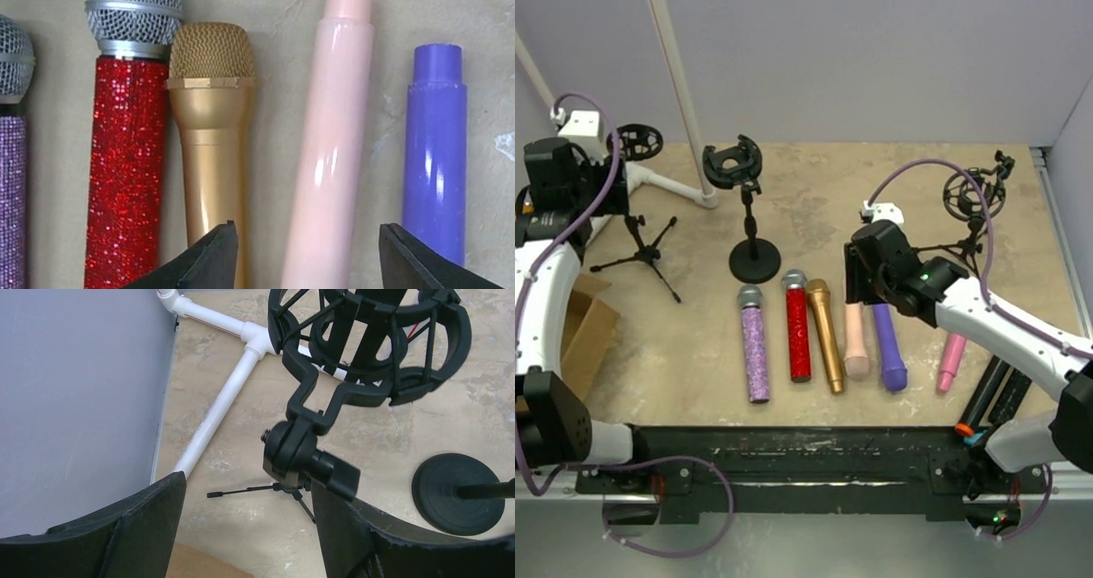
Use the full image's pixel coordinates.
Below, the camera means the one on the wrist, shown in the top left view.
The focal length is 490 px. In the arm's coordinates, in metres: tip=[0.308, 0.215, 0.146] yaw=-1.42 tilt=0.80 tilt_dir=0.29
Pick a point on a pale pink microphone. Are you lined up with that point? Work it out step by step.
Pale pink microphone: at (330, 129)
Going straight down, the gripper lands at: (336, 194)
Offset right in the picture: about -0.003 m
Offset up in the picture: about 0.034 m
Picture right, in the arm's axes = (cos(yaw), sin(yaw)) = (cos(-1.42), sin(-1.42)) = (0.150, -0.989)
Picture up, in the arm's axes = (-sin(yaw), cos(yaw)) = (0.989, 0.150)
Move = offset right * picture right + offset up * picture up = -0.003 * (0.150, -0.989) + 0.034 * (0.989, 0.150) = (0.033, 0.008) m
Target = tip + move = (0.308, 0.215) + (0.033, 0.008) = (0.341, 0.223) m
Length of the move = sqrt(0.033^2 + 0.008^2) = 0.034 m
Lined up (within 0.02 m)? 0.034 >= 0.02, so no
